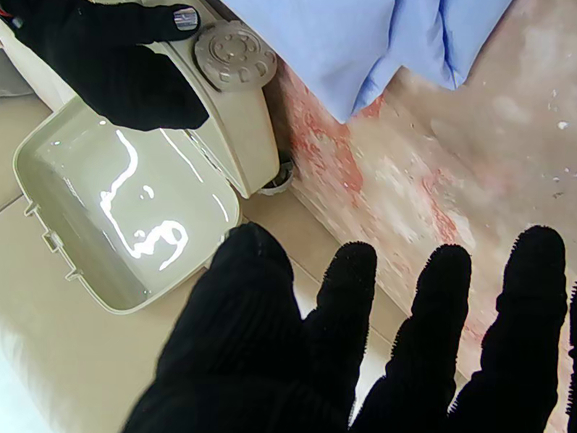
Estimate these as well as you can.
Measured from the camera, the surface at (192, 336) is sixty-eight millimetres away.
Measured point to point, the surface at (56, 310) and the surface at (397, 391) are five hundred three millimetres apart.
A string stretched from the surface at (554, 95) to the surface at (192, 336) would measure one hundred forty-two millimetres.
Seen from the camera, the surface at (334, 158) lies at a depth of three hundred thirty-seven millimetres.
The distance between the lens and the surface at (397, 391) is one hundred two millimetres.
The surface at (554, 95) sits one hundred thirty millimetres from the camera.
Ranking the surface at (10, 103) and the surface at (56, 310) by depth, the farther comes out as the surface at (10, 103).
